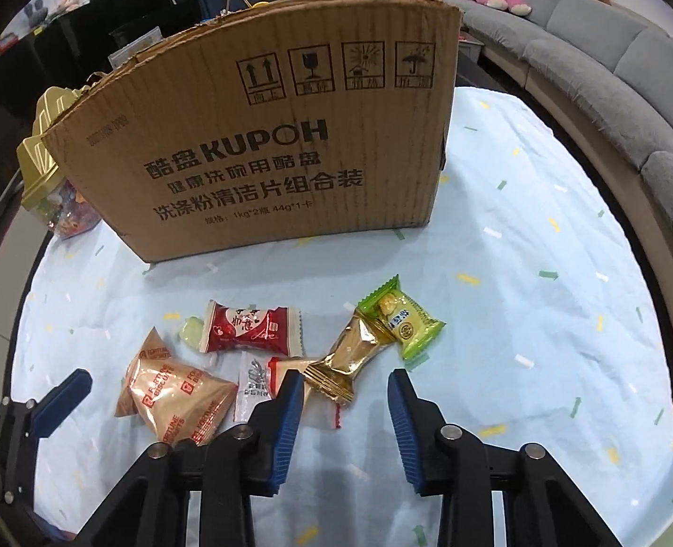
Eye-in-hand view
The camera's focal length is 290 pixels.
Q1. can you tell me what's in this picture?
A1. a robot gripper reaches over a table with a light blue cloth, where several wrapped snacks sit in front of a big cardboard box, with a grey sofa in the background.

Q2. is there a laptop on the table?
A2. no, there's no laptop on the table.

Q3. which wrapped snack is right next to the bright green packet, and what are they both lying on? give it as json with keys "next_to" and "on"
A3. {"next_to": "shiny gold wrapped snack", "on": "light blue tablecloth"}

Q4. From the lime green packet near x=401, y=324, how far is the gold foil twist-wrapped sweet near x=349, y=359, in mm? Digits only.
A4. 35

